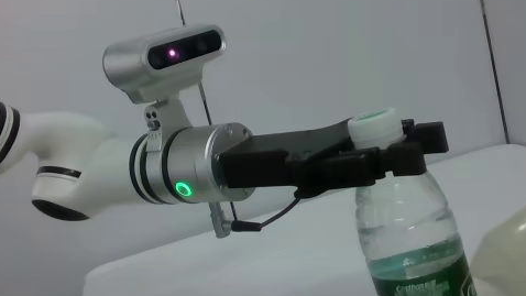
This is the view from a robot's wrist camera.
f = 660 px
**Question:** The spot occupied by the white cap at pixel [376, 129] is where the bottle at pixel [407, 231] needs to end up; what move in the camera's left/right, up/down and forward/back directions gets it there?
Options: left: 1.8 centimeters, down: 6.2 centimeters, forward: 0.3 centimeters | left: 1.8 centimeters, up: 6.2 centimeters, forward: 0.3 centimeters
**Answer:** left: 1.8 centimeters, up: 6.2 centimeters, forward: 0.3 centimeters

**Question:** Is the white cap at pixel [376, 129] narrow enough to fit between fingers that open to 4 centimeters?
Options: No | Yes
**Answer:** Yes

